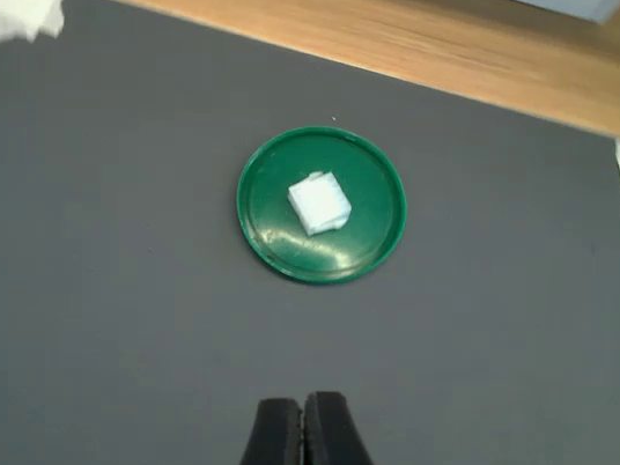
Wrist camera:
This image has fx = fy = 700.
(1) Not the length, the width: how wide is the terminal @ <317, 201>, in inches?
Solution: Approx. 1.1 in
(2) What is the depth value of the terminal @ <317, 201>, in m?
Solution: Approx. 0.364 m
